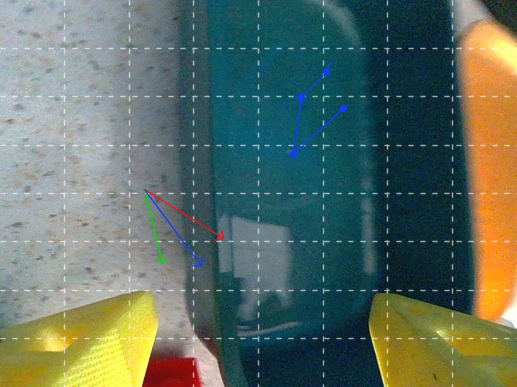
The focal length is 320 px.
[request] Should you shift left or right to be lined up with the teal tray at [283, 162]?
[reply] Right, that's it.
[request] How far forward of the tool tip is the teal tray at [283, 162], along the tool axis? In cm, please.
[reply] That'd be 12.4 centimeters.
